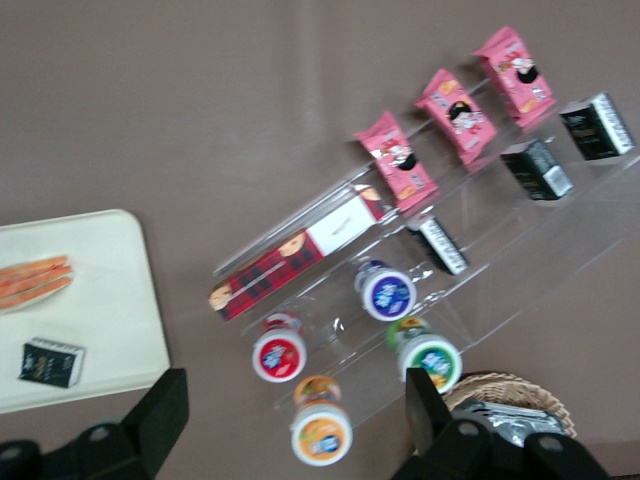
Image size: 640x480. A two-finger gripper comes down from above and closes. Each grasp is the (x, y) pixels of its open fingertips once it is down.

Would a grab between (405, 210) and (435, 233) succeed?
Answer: No

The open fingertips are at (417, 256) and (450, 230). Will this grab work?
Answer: Yes

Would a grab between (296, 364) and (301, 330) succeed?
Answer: No

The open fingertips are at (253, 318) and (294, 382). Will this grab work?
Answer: Yes

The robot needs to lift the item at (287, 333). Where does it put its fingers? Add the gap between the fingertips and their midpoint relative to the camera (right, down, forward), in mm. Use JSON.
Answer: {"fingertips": [[246, 344], [314, 350]], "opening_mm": 78, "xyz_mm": [-50, 123, 441]}

